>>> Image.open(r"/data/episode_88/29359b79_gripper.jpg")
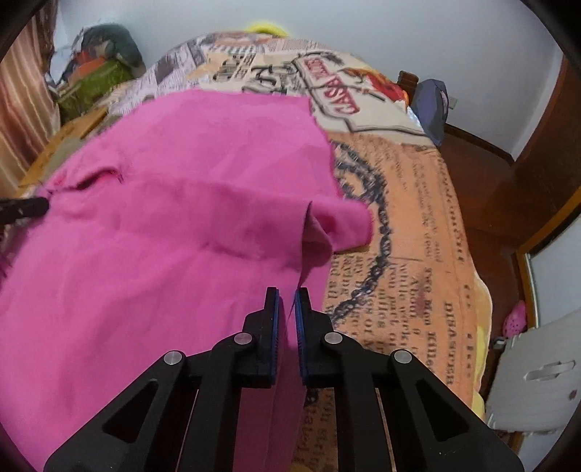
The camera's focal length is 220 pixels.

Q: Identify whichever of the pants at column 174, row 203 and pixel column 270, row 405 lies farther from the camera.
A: The pants at column 174, row 203.
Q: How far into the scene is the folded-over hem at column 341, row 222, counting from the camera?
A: ~13.6cm.
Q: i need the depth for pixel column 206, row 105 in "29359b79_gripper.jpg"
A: ~20.2cm.
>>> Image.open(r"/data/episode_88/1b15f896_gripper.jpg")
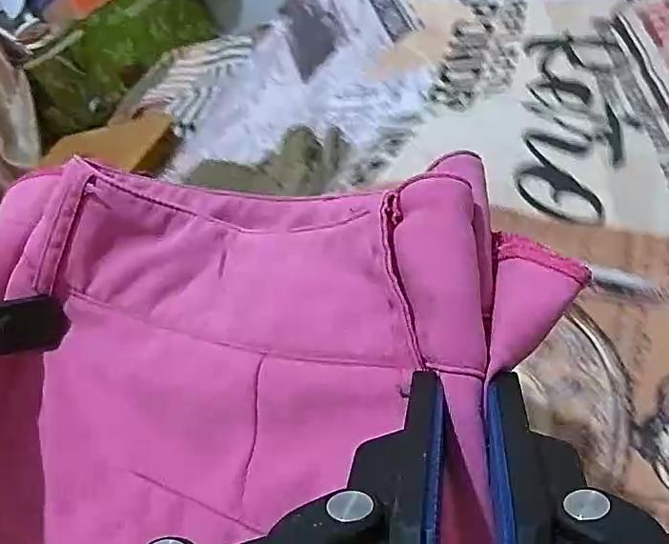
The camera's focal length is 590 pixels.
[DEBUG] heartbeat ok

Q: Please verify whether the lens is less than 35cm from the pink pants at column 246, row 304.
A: Yes.
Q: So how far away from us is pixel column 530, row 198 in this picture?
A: ~33.3cm.
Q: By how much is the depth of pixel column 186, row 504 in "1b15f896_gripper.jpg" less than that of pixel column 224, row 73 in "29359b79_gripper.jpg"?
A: 20.6cm.
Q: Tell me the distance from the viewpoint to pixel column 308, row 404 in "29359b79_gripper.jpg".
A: ~9.7cm.
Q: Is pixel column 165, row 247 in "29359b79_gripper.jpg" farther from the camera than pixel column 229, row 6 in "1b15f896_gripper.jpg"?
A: No.
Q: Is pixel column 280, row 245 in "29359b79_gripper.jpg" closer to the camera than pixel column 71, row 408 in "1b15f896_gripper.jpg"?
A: Yes.
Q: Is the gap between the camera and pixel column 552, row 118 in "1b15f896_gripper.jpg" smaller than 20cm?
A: No.
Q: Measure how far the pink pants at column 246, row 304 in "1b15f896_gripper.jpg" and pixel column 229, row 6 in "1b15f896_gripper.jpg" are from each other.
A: ~180.0cm.
